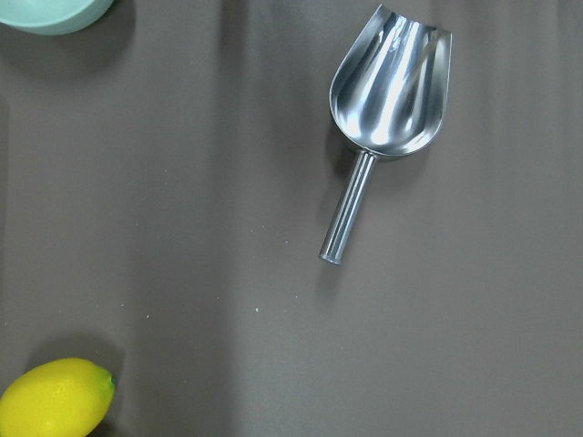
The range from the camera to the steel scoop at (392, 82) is 37.1 cm.
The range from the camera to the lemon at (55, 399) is 31.5 cm.
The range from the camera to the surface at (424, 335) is 38.3 cm.
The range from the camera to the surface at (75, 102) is 38.2 cm.
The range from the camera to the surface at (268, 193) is 38.4 cm.
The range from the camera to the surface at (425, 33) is 38.7 cm.
